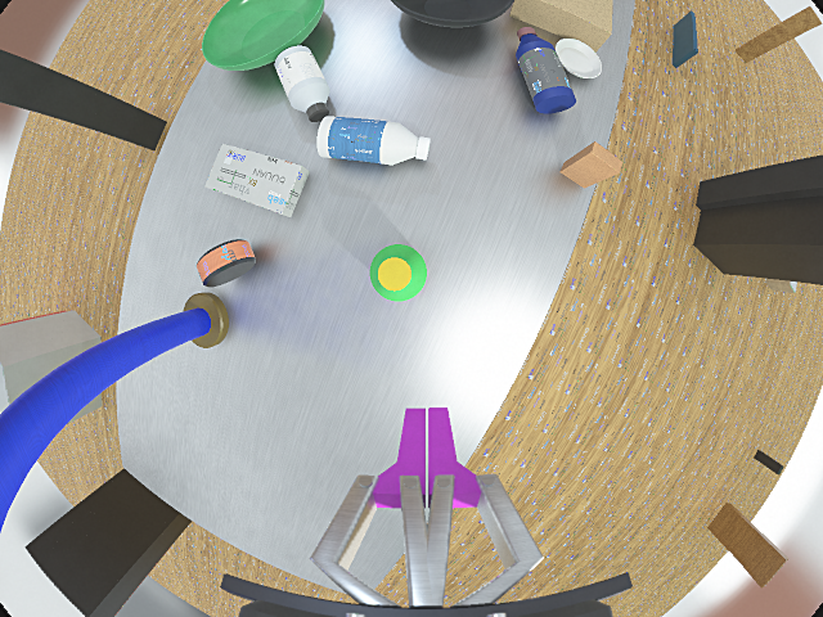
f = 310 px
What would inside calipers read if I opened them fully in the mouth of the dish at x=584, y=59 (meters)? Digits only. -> 0.083
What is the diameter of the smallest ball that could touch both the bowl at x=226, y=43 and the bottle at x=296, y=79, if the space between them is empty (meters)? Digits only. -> 0.007
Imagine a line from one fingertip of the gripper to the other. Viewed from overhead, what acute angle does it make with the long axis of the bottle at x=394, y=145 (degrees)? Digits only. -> 12
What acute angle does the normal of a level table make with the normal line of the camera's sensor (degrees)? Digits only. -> 8
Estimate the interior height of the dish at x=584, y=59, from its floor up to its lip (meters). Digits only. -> 0.014
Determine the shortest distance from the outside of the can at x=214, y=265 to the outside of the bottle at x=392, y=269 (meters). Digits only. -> 0.176
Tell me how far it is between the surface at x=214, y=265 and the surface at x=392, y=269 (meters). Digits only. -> 0.245
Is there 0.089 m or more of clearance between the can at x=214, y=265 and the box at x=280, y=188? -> Nope.
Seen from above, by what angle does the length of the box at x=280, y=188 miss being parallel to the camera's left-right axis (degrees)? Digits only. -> 23
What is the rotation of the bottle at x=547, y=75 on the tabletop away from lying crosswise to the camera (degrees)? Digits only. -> 78
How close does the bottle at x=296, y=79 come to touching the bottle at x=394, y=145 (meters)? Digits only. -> 0.012
